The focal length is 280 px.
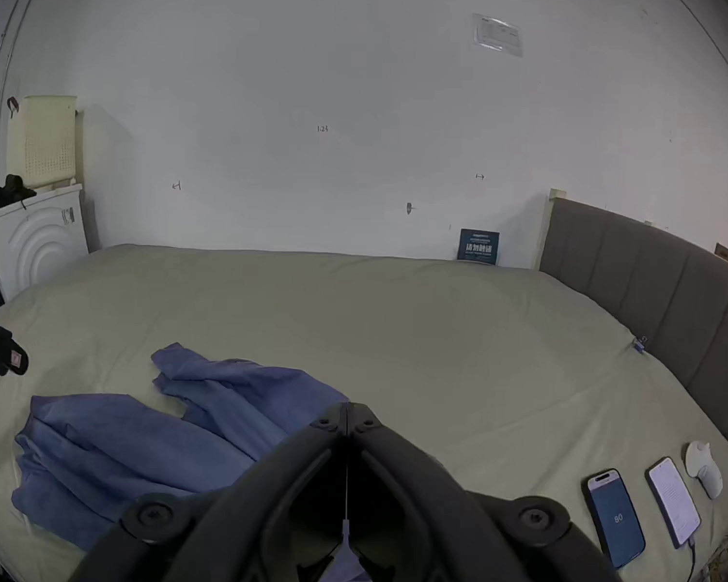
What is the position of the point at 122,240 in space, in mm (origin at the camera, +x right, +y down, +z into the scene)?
(-1225, -249, 1026)

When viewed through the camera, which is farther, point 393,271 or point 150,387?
point 393,271

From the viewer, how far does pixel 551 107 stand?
0.81 metres

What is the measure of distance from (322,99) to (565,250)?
40.64 inches

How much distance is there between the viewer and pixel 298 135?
34.89 inches

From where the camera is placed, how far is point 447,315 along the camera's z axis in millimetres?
609

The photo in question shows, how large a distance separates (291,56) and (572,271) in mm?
1268

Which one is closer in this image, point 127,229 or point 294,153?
point 294,153

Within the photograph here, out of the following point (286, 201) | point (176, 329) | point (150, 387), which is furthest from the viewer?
point (286, 201)

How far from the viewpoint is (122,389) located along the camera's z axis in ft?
1.00

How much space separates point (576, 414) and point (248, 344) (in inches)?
22.79

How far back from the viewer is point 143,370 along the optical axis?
0.35 metres

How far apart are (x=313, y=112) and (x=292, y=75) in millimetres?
176

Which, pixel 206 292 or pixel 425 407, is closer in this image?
pixel 425 407

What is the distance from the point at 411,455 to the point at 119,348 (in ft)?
1.91

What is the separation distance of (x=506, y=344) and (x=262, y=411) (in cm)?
46.3

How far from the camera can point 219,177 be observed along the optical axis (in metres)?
0.94

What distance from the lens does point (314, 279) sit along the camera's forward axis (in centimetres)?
76.5

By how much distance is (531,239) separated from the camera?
105.1cm

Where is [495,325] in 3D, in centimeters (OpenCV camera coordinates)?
(29.8, 7.8, 57.6)

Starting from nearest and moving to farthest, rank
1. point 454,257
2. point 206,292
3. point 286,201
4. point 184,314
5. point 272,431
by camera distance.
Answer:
1. point 272,431
2. point 184,314
3. point 206,292
4. point 286,201
5. point 454,257

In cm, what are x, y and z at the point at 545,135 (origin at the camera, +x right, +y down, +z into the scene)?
(76.3, -63.4, 86.3)

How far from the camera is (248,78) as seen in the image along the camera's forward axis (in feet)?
2.54
